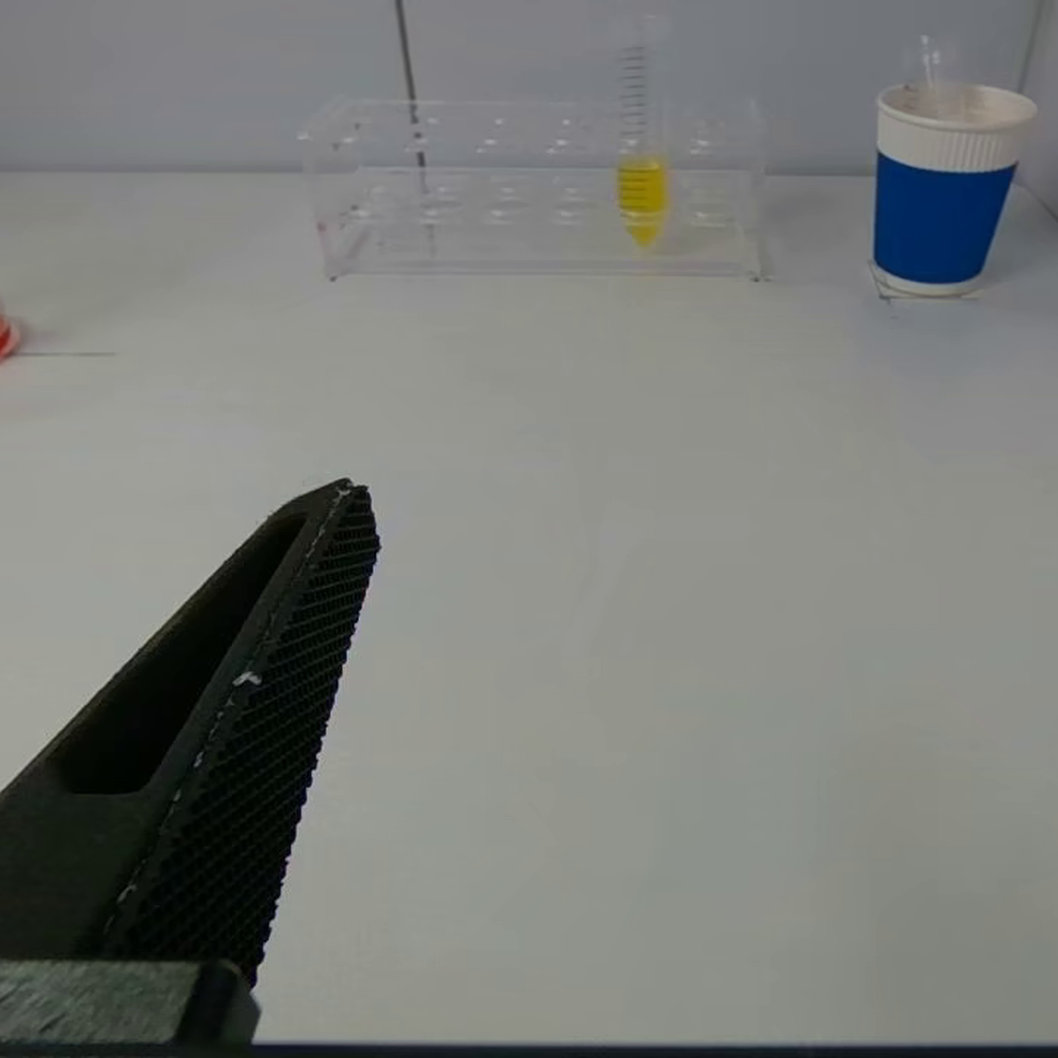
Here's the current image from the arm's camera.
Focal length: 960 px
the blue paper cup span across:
6 cm.
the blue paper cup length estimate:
11 cm.
